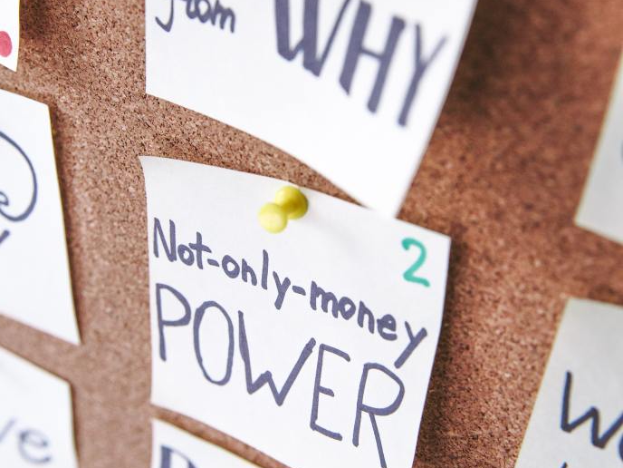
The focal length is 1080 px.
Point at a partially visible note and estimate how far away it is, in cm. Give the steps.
Pixel: (296, 327)
Endpoints: (142, 161), (411, 465)
Span in pixels = √((411 - 142)² + (465 - 161)²) = 406 px
True span ≈ 10.3 cm
Depth = focal length × true span / span in pixels = 1080 × 10.3 / 406 = 27.4 cm
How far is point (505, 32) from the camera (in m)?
0.218
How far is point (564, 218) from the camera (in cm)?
22.8
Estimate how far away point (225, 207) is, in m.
0.270
